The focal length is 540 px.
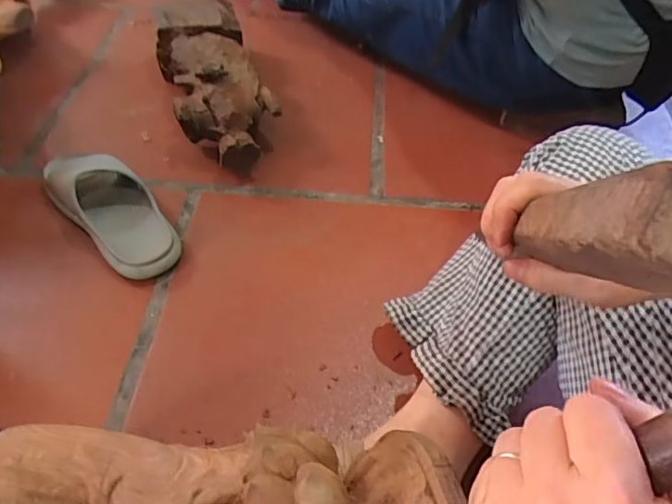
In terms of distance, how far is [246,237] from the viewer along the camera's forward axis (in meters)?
0.686

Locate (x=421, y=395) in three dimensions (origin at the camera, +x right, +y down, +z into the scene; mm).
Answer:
(80, 134, 500)

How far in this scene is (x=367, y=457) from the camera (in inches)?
14.29

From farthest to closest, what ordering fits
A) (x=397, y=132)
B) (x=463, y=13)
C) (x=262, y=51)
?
(x=262, y=51)
(x=397, y=132)
(x=463, y=13)

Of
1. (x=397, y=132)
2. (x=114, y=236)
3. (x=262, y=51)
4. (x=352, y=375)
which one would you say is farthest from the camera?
(x=262, y=51)

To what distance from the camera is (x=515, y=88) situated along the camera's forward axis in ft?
2.521

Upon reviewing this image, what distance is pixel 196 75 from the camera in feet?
2.458

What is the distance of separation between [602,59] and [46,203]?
29.50 inches

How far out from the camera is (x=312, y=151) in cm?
78.2

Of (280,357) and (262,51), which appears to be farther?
(262,51)

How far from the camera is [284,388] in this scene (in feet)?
1.844

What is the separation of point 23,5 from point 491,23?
717 mm

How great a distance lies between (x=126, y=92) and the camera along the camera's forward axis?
876 millimetres

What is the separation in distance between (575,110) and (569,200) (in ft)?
2.114

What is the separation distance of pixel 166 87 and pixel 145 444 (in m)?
0.685

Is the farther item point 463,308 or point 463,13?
point 463,13

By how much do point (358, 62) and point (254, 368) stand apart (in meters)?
0.599

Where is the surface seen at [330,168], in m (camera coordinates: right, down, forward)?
(-0.008, -0.120, 0.768)

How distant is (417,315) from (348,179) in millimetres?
270

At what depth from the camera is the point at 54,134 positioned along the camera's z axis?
800mm

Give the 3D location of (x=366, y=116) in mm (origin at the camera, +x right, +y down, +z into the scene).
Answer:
(49, -216, 850)

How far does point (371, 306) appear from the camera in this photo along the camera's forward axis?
2.095ft

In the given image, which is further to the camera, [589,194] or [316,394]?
[316,394]
